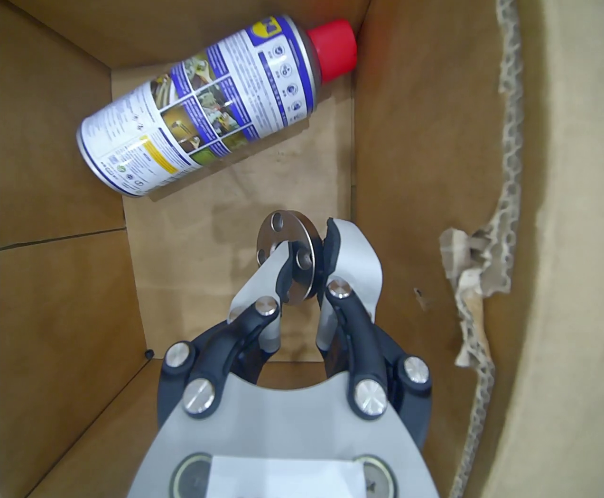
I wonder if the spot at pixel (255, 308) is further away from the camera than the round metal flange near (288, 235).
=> No.
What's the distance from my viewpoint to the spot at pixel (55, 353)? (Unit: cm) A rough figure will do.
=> 14
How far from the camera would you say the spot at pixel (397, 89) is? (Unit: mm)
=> 110
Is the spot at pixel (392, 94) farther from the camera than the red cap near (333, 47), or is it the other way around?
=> red cap near (333, 47)
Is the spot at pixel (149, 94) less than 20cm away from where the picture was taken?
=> Yes.
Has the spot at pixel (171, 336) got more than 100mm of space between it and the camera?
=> Yes.
